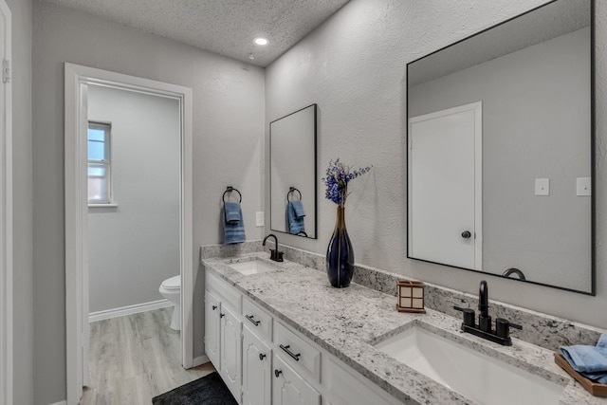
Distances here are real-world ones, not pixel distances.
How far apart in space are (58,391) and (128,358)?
614 millimetres

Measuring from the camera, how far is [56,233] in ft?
6.04

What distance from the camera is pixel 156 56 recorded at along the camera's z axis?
2.16 m

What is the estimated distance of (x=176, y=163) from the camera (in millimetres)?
3568

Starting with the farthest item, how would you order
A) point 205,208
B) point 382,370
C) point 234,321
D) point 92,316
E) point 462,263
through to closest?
point 92,316 > point 205,208 > point 234,321 > point 462,263 > point 382,370

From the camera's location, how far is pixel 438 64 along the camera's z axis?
1.33 m

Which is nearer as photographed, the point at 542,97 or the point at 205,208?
the point at 542,97

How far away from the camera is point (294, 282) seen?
68.0 inches

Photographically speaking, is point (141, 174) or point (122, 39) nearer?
point (122, 39)

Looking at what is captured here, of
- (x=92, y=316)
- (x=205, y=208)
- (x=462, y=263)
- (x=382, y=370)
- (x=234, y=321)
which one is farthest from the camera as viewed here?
(x=92, y=316)

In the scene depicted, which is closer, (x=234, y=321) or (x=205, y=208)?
(x=234, y=321)

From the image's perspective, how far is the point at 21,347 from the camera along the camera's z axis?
5.13ft

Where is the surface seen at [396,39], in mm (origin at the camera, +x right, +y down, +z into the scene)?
(479, -837, 1505)

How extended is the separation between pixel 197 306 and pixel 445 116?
2.17 m

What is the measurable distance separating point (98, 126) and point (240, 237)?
7.09 feet

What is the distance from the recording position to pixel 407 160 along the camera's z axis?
4.76 feet

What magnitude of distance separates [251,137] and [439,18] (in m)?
1.68

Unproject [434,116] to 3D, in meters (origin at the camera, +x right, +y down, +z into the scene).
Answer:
(0.60, -0.39, 1.34)

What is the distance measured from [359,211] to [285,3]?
1344 mm

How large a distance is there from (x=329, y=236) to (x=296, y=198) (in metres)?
0.45

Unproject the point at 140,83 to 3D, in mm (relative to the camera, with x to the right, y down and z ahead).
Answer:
(-1159, -845, 2092)

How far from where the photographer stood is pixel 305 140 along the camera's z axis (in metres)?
2.14

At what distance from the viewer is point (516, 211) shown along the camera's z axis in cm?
108
